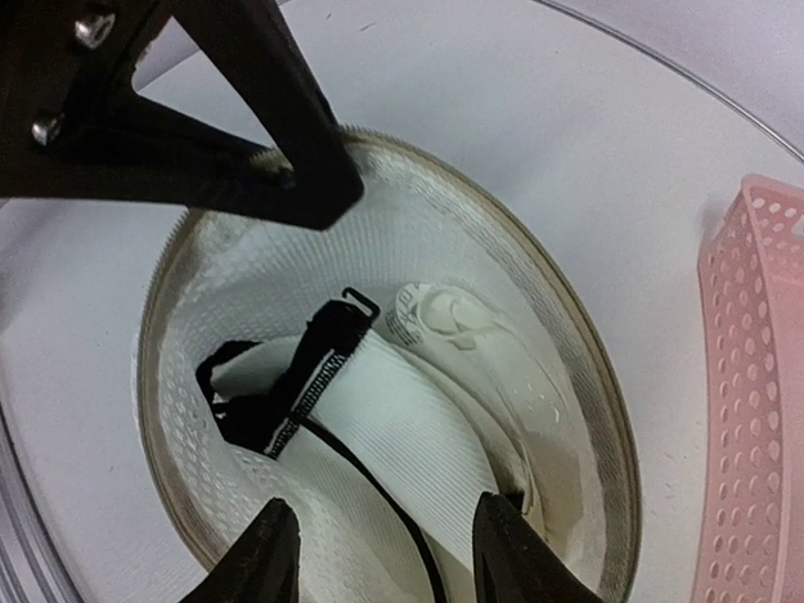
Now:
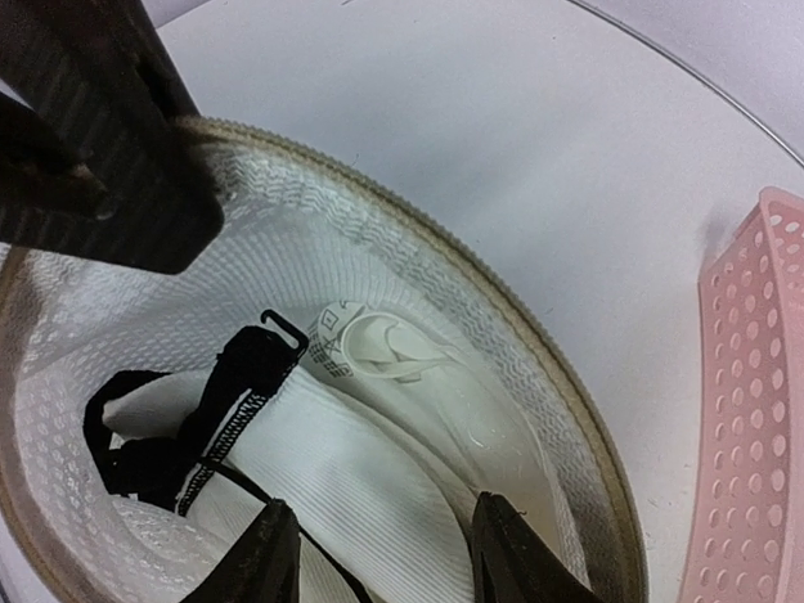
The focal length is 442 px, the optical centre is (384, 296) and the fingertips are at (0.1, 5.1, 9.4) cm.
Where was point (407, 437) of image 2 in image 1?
[462, 394]
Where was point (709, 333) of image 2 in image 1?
[709, 306]
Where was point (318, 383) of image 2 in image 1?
[388, 344]
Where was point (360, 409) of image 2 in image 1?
[423, 367]
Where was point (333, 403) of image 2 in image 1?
[400, 361]
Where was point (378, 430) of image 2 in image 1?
[436, 387]
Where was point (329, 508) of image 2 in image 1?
[392, 457]
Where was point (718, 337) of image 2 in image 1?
[716, 308]
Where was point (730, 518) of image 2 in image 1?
[737, 463]
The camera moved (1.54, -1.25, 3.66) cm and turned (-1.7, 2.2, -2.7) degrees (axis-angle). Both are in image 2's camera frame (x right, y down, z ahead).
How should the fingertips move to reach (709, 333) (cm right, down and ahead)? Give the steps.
In image 1: (709, 306)
Lens distortion: too large to triangulate
Depth ≈ 20.8 cm
Right of the camera ≈ 18.8 cm
Down from the camera ≈ 2.1 cm
From the fingertips = (right, down, depth) - fingertips = (18.8, 2.1, 20.8) - (0.1, 5.1, 9.4) = (18.7, -3.0, 11.4) cm
Would the fingertips close on that exact spot? no
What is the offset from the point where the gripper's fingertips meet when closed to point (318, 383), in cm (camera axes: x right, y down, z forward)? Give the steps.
In image 1: (388, 344)
Lens distortion: small
With the camera's turn undone = (388, 344) rotated by (1.7, -2.2, 2.7) degrees = (369, 331)
Disparity in y = 331 - 383 = -52 px
Pixels from centre = 331 - 296 = 35 px
Depth = (focal length × move down - pixels from centre × move ahead) / disparity = (442 × (-1.25) - 35 × 3.66) / (-52) = (-552.5 - 128.1) / (-52) = -680.6 / (-52) = 13.1 cm
Right of the camera = (x - centre x) × depth / focal length = (318 - 384) × 13.1 / 442 = -2.0 cm
Down from the camera = (y - centre y) × depth / focal length = (383 - 296) × 13.1 / 442 = 2.6 cm
From the fingertips = (right, down, depth) - fingertips = (-2.0, 2.6, 13.1) - (0.1, 5.1, 9.4) = (-2.1, -2.5, 3.7) cm
Would the fingertips close on that exact spot? no
